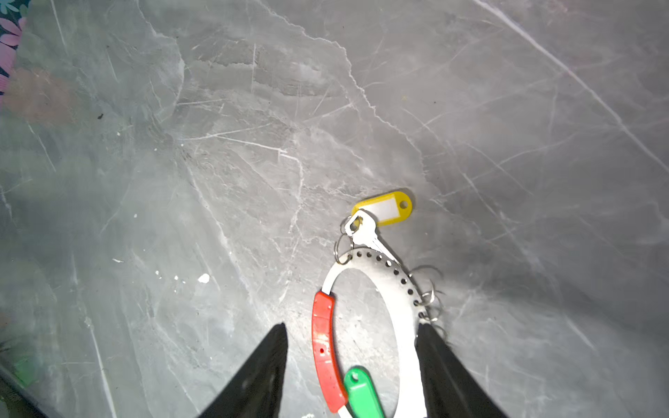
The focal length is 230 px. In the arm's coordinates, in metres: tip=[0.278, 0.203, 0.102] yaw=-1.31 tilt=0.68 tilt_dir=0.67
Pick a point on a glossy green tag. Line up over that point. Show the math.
Glossy green tag: pixel (361, 393)
Going straight down, the gripper lands at: (384, 289)
Error right in the picture ≈ -0.019 m
Error up in the picture ≈ -0.071 m
Picture right, in the arm's axes = (cos(yaw), sin(yaw)) = (cos(-1.31), sin(-1.31)) = (0.258, -0.966)
Picture up, in the arm's axes = (-sin(yaw), cos(yaw)) = (0.966, 0.258)
Move = error right * picture right + error up * picture up = -0.019 * (0.258, -0.966) + (-0.071) * (0.966, 0.258) = (-0.073, 0.000) m
New position = tip + move = (0.278, 0.203) + (-0.073, 0.000) = (0.205, 0.203) m
Distance to move = sqrt((-0.073)^2 + 0.000^2) = 0.073 m
Lined up already (within 0.02 m)? 0.073 >= 0.02, so no
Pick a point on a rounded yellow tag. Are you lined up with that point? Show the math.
Rounded yellow tag: pixel (385, 208)
Going straight down, the gripper lands at: (384, 289)
Error right in the picture ≈ 0.003 m
Error up in the picture ≈ 0.058 m
Picture right, in the arm's axes = (cos(yaw), sin(yaw)) = (cos(-1.31), sin(-1.31)) = (0.258, -0.966)
Picture up, in the arm's axes = (-sin(yaw), cos(yaw)) = (0.966, 0.258)
Move = error right * picture right + error up * picture up = 0.003 * (0.258, -0.966) + 0.058 * (0.966, 0.258) = (0.057, 0.012) m
New position = tip + move = (0.278, 0.203) + (0.057, 0.012) = (0.335, 0.215) m
Distance to move = sqrt(0.057^2 + 0.012^2) = 0.058 m
Lined up (within 0.02 m)? 0.058 >= 0.02, so no
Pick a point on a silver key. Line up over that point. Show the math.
Silver key: pixel (363, 233)
Going straight down, the gripper lands at: (384, 289)
Error right in the picture ≈ -0.015 m
Error up in the picture ≈ 0.039 m
Picture right, in the arm's axes = (cos(yaw), sin(yaw)) = (cos(-1.31), sin(-1.31)) = (0.258, -0.966)
Picture up, in the arm's axes = (-sin(yaw), cos(yaw)) = (0.966, 0.258)
Move = error right * picture right + error up * picture up = -0.015 * (0.258, -0.966) + 0.039 * (0.966, 0.258) = (0.034, 0.025) m
New position = tip + move = (0.278, 0.203) + (0.034, 0.025) = (0.312, 0.228) m
Distance to move = sqrt(0.034^2 + 0.025^2) = 0.042 m
Lined up already (within 0.02 m)? 0.042 >= 0.02, so no
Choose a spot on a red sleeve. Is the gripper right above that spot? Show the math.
Red sleeve: pixel (323, 354)
Going straight down, the gripper lands at: (384, 289)
Error right in the picture ≈ -0.049 m
Error up in the picture ≈ -0.048 m
Picture right, in the arm's axes = (cos(yaw), sin(yaw)) = (cos(-1.31), sin(-1.31)) = (0.258, -0.966)
Picture up, in the arm's axes = (-sin(yaw), cos(yaw)) = (0.966, 0.258)
Move = error right * picture right + error up * picture up = -0.049 * (0.258, -0.966) + (-0.048) * (0.966, 0.258) = (-0.059, 0.035) m
New position = tip + move = (0.278, 0.203) + (-0.059, 0.035) = (0.219, 0.238) m
Distance to move = sqrt((-0.059)^2 + 0.035^2) = 0.069 m
Lined up (within 0.02 m)? 0.069 >= 0.02, so no
